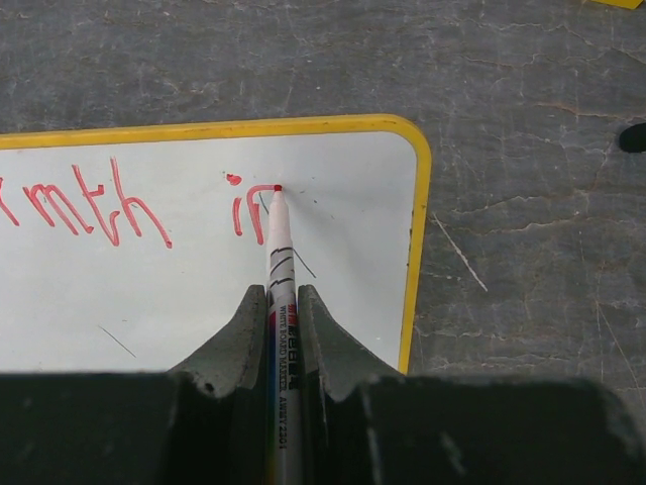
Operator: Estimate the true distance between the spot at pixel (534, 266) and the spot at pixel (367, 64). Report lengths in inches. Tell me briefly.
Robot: The distance from the spot at pixel (534, 266) to the spot at pixel (367, 64) is 8 in.
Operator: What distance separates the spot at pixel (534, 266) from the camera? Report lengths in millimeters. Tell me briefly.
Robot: In camera coordinates, the spot at pixel (534, 266) has a depth of 327 mm.
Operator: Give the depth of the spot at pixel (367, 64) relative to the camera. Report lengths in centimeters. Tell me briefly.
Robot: Along the camera's viewing axis, the spot at pixel (367, 64) is 36 cm out.
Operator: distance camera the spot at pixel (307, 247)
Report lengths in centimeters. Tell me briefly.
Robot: The spot at pixel (307, 247) sits 21 cm from the camera.
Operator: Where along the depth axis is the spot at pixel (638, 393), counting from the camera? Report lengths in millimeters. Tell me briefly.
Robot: Seen from the camera, the spot at pixel (638, 393) lies at a depth of 309 mm.
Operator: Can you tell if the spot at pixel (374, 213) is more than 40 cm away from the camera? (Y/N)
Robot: N
